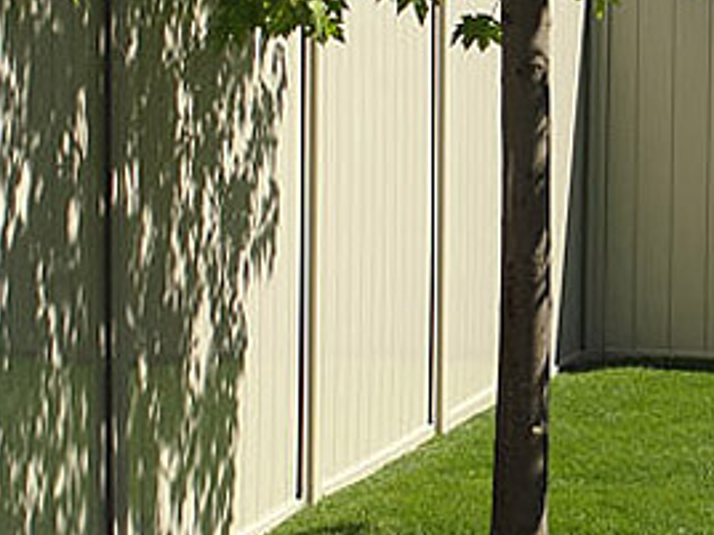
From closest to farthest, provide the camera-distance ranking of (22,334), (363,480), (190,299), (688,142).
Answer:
(22,334) → (190,299) → (363,480) → (688,142)

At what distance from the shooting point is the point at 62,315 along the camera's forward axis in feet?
19.0

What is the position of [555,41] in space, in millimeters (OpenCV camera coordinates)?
(930, -1062, 10657)

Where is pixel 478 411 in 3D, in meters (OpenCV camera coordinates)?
(0.52, 0.61, 9.75)

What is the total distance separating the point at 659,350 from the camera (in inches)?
447

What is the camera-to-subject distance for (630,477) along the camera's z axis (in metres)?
8.19

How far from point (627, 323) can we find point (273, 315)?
448 cm

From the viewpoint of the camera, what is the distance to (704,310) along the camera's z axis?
1126 centimetres

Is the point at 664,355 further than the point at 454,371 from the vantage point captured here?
Yes

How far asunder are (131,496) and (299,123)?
1640 millimetres

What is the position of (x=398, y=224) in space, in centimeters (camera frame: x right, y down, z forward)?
(15, -16, 853)

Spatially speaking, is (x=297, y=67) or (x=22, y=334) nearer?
(x=22, y=334)

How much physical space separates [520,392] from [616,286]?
497 centimetres

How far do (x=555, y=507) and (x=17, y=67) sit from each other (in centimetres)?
291

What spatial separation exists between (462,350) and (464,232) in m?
0.49

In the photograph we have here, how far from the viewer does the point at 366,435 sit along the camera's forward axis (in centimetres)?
824

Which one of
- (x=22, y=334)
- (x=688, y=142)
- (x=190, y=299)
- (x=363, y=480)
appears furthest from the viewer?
(x=688, y=142)

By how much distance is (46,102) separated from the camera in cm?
563

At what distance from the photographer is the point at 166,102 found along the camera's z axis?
6326 millimetres

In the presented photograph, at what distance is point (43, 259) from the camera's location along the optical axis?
18.6 ft

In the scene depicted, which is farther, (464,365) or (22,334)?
(464,365)

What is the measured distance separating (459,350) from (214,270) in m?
2.82

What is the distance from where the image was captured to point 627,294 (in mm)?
11372
